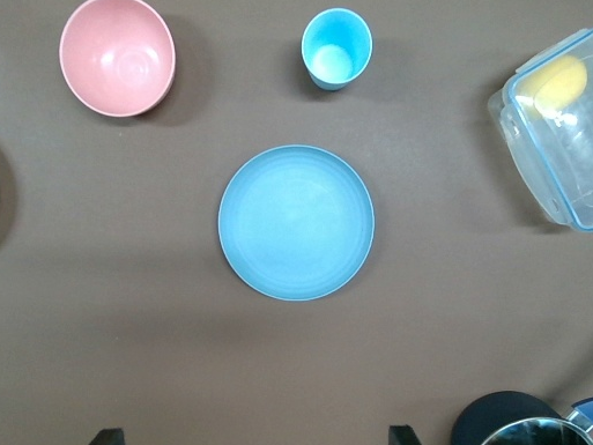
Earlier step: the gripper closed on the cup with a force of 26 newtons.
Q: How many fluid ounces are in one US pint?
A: 16 US fluid ounces
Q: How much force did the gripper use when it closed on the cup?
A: 26 newtons
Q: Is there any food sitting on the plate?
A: No, the plate is empty.
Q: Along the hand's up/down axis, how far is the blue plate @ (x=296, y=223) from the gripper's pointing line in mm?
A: Go 71 mm up.
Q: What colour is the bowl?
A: The bowl is pink.
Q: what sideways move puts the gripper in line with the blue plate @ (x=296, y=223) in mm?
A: Something like 25 mm to the right.
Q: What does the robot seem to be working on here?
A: Possibly setting or clearing a table
